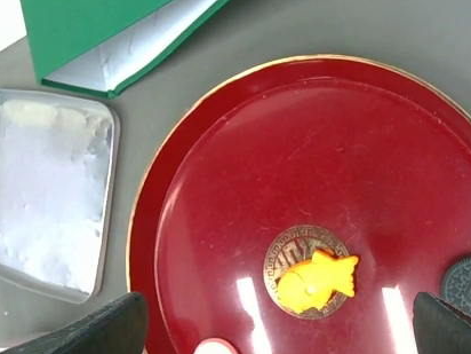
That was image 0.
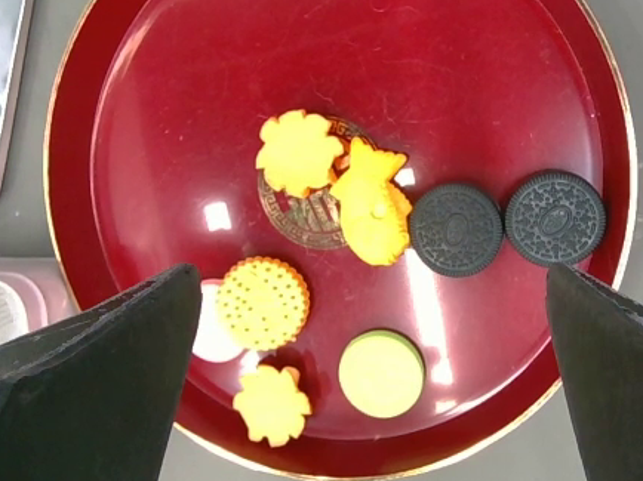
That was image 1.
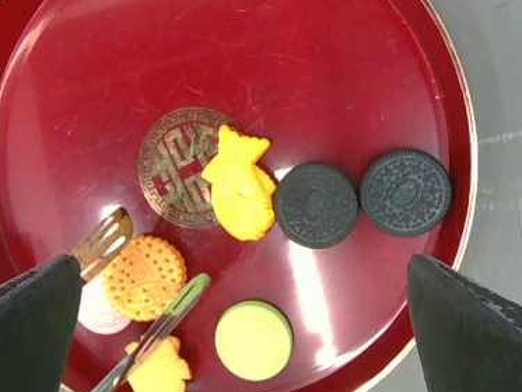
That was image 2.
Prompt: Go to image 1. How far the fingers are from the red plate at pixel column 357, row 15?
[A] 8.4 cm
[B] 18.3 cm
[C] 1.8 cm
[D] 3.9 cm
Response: [B]

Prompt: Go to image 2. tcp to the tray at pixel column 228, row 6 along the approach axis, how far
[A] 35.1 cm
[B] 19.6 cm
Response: [B]

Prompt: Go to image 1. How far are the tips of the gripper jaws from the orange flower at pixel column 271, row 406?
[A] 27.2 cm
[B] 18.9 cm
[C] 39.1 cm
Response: [B]

